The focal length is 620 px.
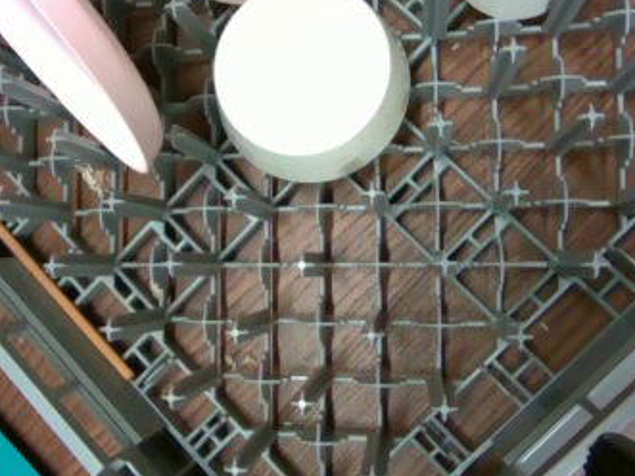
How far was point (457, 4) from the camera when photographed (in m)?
0.41

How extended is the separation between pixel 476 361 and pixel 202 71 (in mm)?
270

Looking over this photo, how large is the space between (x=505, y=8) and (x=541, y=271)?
0.16m

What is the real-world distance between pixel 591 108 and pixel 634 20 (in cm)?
5.5

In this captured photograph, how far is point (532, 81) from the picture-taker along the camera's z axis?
1.340 ft

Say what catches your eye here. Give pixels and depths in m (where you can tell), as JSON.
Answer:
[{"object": "dish rack", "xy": [444, 336], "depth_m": 0.409}, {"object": "plate", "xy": [43, 18]}]

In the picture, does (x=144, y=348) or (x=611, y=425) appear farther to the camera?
(x=144, y=348)

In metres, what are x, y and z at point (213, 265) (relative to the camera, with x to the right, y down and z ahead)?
(-0.070, 0.019, 0.417)

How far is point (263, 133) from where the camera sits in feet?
1.14

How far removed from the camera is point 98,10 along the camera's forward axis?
0.44 metres

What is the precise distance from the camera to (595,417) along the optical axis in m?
0.32

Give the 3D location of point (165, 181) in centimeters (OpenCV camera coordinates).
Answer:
(-10.6, -4.0, 43.1)

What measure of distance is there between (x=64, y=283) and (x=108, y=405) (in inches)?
4.25

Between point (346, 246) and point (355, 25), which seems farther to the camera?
point (346, 246)

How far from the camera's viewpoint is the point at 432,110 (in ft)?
1.35

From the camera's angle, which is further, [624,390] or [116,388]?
[116,388]

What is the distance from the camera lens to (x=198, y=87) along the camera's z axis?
1.430 feet

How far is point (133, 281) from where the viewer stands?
433mm
